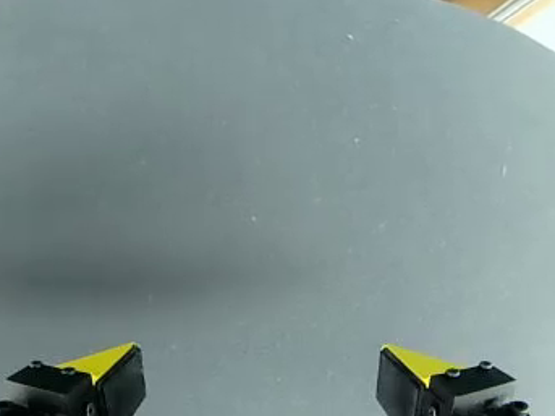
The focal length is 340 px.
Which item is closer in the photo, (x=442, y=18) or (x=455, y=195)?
(x=455, y=195)

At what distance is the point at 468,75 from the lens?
0.295 metres

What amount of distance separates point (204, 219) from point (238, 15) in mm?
169

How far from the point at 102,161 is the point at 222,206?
9.2 centimetres

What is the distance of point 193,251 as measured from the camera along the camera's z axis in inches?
8.80

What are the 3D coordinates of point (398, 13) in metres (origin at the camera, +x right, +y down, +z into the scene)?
(0.121, -0.193, 0.284)

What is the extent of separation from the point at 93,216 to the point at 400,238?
0.228 meters

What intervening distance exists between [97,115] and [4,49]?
0.132 m

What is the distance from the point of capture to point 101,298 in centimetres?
20.6

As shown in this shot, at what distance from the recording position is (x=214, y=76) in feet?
0.786

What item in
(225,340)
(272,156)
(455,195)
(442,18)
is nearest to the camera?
(225,340)

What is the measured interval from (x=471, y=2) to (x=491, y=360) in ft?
3.782

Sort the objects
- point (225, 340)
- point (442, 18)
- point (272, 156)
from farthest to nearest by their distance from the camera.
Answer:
1. point (442, 18)
2. point (272, 156)
3. point (225, 340)

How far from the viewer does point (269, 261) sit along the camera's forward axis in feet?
0.766

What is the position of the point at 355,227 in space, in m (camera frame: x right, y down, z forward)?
(0.058, 0.014, 0.249)

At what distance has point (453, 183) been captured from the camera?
274 mm

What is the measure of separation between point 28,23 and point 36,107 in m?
0.095

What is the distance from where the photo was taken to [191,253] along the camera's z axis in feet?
0.733

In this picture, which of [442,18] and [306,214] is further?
[442,18]

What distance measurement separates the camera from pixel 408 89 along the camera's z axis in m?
0.274

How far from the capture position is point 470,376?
7.1cm

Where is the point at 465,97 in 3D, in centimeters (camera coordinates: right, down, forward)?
(18.5, -11.0, 28.9)

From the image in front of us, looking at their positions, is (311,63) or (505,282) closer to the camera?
(311,63)
